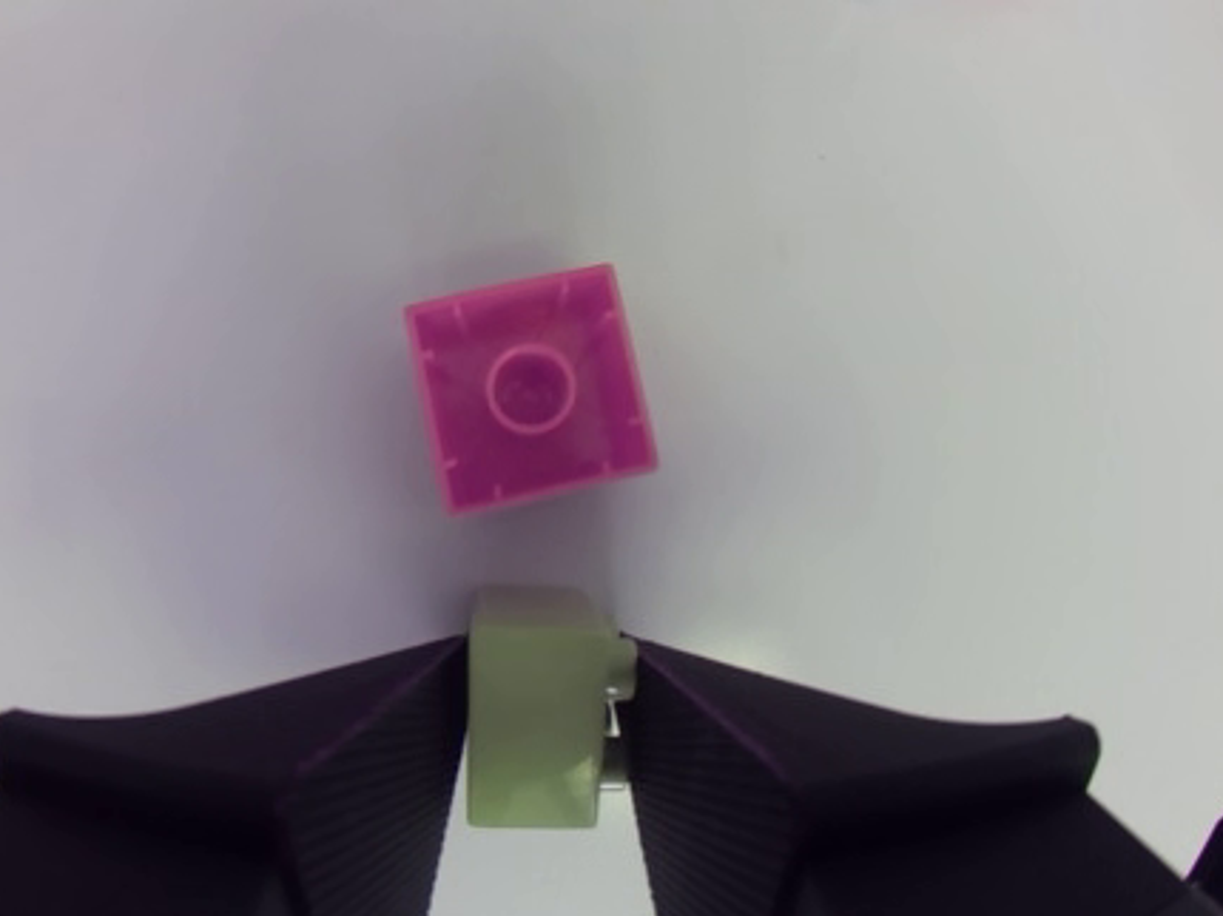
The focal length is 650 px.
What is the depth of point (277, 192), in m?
0.111
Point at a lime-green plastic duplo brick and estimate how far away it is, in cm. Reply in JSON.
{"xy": [550, 650], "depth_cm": 8.9}
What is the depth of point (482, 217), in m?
0.114
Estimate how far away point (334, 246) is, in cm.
11.2
